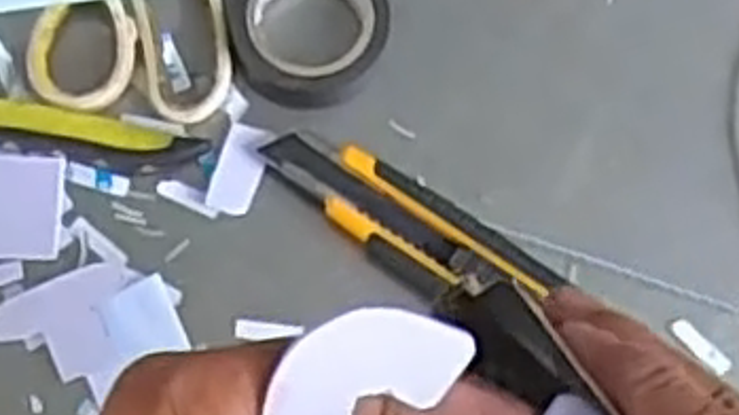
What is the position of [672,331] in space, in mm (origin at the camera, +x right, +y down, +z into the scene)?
(112, 46, 500)

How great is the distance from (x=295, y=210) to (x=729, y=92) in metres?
0.175

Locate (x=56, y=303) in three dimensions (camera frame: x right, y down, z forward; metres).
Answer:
(-0.114, 0.035, 0.486)

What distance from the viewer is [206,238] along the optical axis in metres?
0.501

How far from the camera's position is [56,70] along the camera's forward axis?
1.662ft

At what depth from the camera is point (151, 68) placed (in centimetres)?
50.8

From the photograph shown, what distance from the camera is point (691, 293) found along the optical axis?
505mm

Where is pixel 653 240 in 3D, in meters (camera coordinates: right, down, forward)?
(0.107, 0.012, 0.510)

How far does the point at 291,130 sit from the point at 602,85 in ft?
0.402

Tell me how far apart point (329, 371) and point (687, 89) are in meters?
0.297

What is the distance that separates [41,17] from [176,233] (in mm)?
99

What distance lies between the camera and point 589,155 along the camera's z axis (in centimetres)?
51.6

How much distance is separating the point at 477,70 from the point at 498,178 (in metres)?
0.045

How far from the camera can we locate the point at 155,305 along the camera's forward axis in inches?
19.32

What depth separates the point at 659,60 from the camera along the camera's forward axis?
52.5 cm

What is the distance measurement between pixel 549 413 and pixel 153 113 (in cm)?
26.7

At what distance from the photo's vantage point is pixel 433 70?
52.1 cm

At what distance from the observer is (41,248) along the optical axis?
49.5 centimetres
